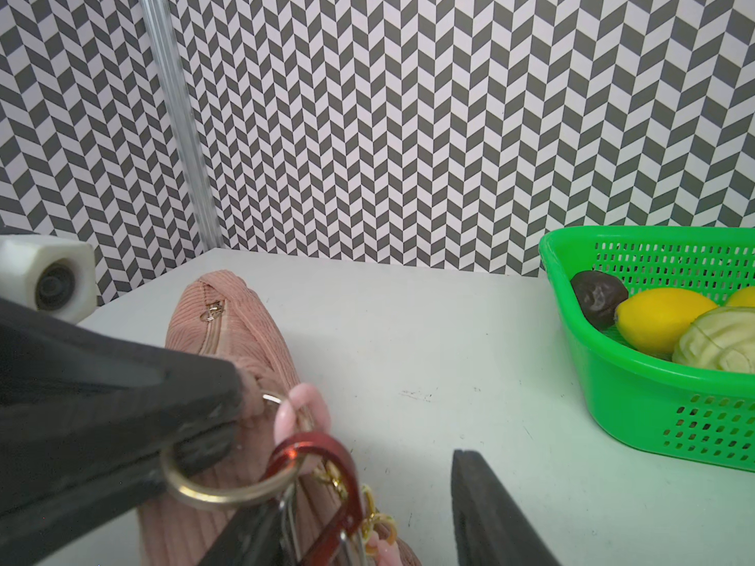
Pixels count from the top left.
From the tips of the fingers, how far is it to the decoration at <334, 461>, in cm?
0.7

